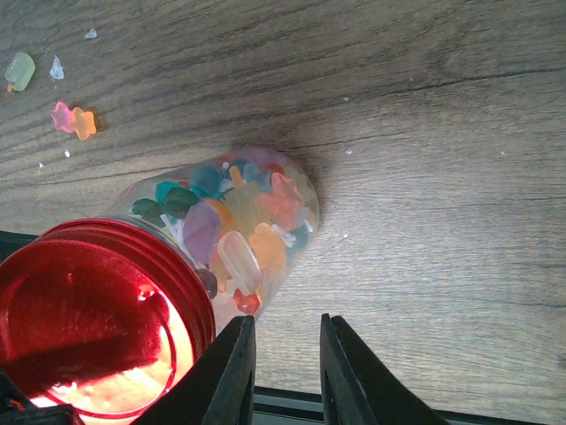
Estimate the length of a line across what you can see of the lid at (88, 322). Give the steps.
Actual size ~ 6.2 cm
Edges: (16, 384), (174, 250)
Size in pixels = sqrt((174 - 16)**2 + (384 - 250)**2) = 207 px
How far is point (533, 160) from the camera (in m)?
0.160
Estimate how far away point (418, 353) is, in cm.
21.1
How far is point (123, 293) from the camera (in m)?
0.089
